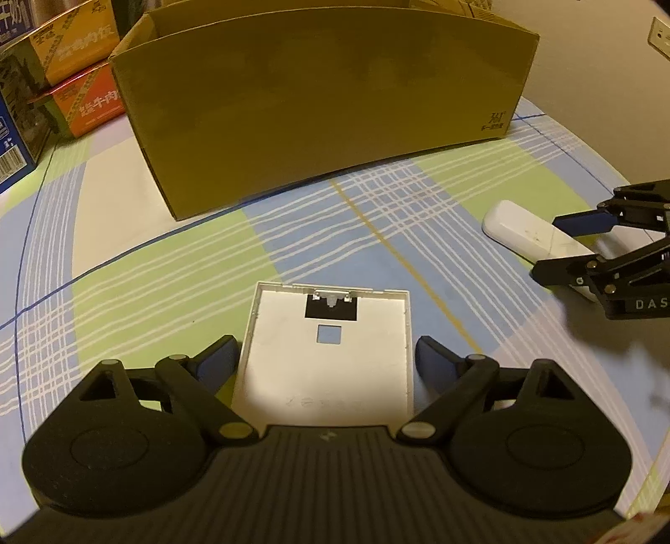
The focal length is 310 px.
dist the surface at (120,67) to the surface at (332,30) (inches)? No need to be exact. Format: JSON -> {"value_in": 5}
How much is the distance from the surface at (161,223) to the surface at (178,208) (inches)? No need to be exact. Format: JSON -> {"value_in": 1}
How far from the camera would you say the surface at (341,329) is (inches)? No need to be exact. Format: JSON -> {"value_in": 6}
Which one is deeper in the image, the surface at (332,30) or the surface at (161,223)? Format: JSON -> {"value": "surface at (161,223)"}
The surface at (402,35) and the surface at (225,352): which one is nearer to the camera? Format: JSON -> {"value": "surface at (225,352)"}
